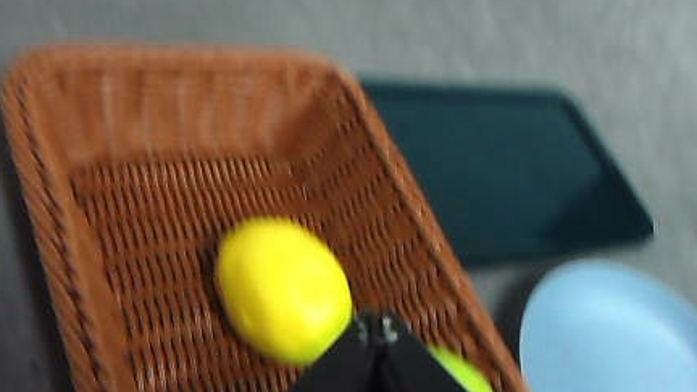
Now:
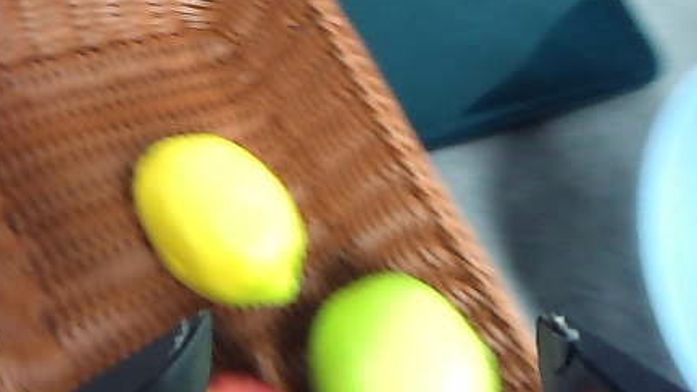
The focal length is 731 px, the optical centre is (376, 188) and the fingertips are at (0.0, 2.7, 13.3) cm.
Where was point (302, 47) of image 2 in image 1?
[358, 171]
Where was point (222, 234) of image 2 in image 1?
[292, 296]
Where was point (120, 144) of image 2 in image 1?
[201, 229]
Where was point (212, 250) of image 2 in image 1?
[281, 311]
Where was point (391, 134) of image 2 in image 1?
[431, 243]
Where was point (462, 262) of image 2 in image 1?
[486, 352]
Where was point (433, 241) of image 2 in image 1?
[462, 330]
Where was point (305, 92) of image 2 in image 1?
[358, 205]
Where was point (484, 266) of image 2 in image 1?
[506, 355]
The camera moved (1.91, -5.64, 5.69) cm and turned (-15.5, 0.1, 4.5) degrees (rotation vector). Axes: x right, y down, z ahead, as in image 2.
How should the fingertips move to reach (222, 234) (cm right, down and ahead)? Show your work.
In image 1: (292, 296)
Lens distortion: small
Corrected for the turn = (292, 296) rotated by (15.5, -0.1, -4.5) degrees = (292, 104)
Shift in y = 104 - 234 = -130 px
Pixels from centre = 104 - 188 = -84 px
Depth = (focal length * move down - pixels from centre * move ahead) / shift = (731 * (-5.64) - (-84) * 5.69) / (-130) = (-4122.84 - (-477.96)) / (-130) = -3644.88 / (-130) = 28.0 cm
Right of the camera = (x - centre x) * depth / focal length = (222 - 376) * 28.0 / 731 = -5.9 cm
Down from the camera = (y - centre y) * depth / focal length = (234 - 188) * 28.0 / 731 = 1.8 cm
From the fingertips = (right, down, depth) - fingertips = (-5.9, 1.8, 28.0) - (0.0, 2.7, 13.3) = (-5.9, -0.9, 14.7) cm
Between the fingers? no
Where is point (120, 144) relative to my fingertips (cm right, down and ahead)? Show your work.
In image 1: (201, 229)
Lens distortion: small
Corrected for the turn = (201, 229) rotated by (15.5, -0.1, -4.5) degrees = (192, 43)
Shift in y = 43 - 144 = -101 px
Pixels from centre = 43 - 188 = -145 px
Depth = (focal length * move down - pixels from centre * move ahead) / shift = (731 * (-5.64) - (-145) * 5.69) / (-101) = (-4122.84 - (-825.05)) / (-101) = -3297.79 / (-101) = 32.7 cm
Right of the camera = (x - centre x) * depth / focal length = (120 - 376) * 32.7 / 731 = -11.5 cm
Down from the camera = (y - centre y) * depth / focal length = (144 - 188) * 32.7 / 731 = -2.0 cm
From the fingertips = (right, down, depth) - fingertips = (-11.5, -2.0, 32.7) - (0.0, 2.7, 13.3) = (-11.5, -4.7, 19.4) cm
Between the fingers? no
